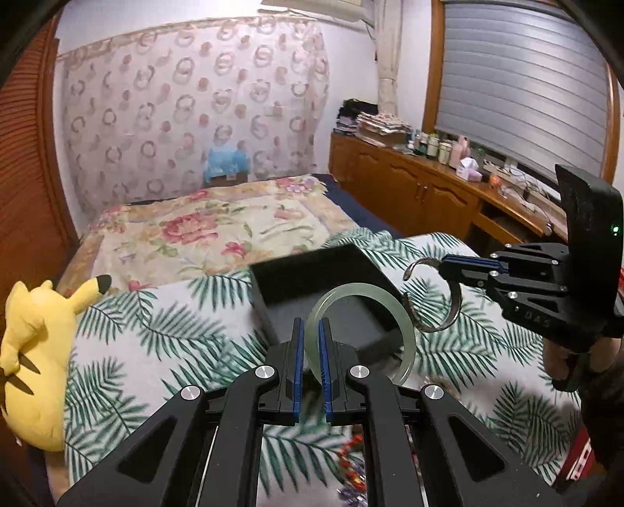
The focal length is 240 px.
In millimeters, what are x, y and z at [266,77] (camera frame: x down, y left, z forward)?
(-1514, 367, 1472)

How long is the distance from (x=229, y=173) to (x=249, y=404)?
1.933 meters

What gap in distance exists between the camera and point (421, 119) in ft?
5.064

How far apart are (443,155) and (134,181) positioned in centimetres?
236.3

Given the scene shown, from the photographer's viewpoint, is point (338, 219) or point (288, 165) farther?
point (288, 165)

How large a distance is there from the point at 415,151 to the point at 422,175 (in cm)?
32.0

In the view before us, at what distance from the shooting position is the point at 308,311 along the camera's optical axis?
270 millimetres

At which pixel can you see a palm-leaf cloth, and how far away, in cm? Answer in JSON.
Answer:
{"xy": [155, 332], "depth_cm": 22.4}

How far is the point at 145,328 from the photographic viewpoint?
0.224 m

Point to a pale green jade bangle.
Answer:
[401,316]

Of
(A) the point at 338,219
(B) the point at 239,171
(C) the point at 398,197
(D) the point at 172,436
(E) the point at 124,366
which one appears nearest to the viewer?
(D) the point at 172,436

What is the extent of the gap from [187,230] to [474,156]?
1.726 metres

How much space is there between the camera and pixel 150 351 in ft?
0.669

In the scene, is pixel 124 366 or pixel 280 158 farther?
pixel 280 158

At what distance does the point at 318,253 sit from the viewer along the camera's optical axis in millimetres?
270

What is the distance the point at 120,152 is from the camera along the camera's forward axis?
4.149 ft

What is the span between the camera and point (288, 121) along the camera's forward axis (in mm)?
1772

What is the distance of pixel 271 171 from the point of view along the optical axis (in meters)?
1.978

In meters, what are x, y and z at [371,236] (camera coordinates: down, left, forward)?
(-0.093, -0.190, 0.748)

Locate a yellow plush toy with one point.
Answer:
(35, 351)

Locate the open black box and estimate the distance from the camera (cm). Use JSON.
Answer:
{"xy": [312, 273], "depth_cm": 27.9}
